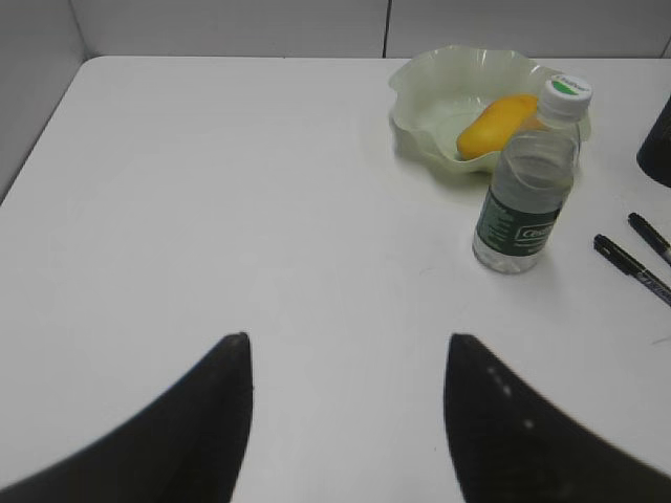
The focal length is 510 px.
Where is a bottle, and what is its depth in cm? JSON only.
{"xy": [532, 180], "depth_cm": 37.8}
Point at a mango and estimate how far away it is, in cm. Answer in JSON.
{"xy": [488, 135], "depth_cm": 51.1}
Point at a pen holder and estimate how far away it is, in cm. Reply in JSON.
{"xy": [653, 157], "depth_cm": 53.8}
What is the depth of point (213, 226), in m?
0.477
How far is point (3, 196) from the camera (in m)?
0.501
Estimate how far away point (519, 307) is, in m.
0.426
